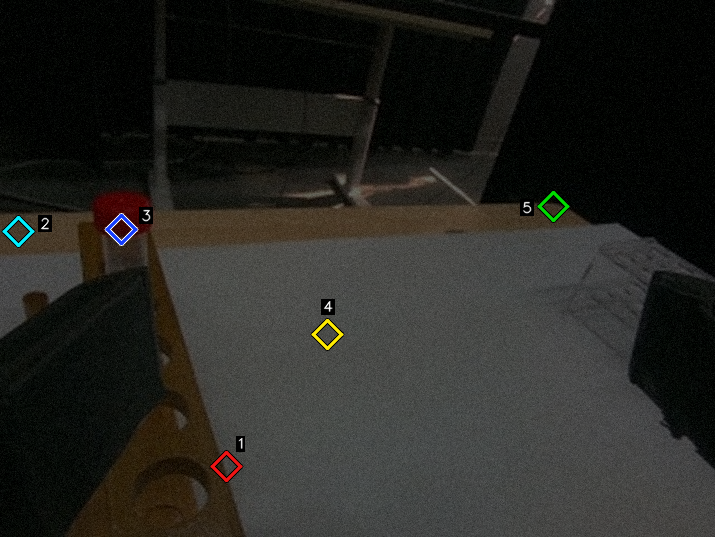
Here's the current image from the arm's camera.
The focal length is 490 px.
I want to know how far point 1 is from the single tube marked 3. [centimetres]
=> 13.6 centimeters
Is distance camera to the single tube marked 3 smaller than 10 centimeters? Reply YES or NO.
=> NO
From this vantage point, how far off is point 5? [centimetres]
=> 71.6 centimeters
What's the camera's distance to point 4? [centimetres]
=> 34.9 centimeters
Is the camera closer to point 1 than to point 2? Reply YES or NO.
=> YES
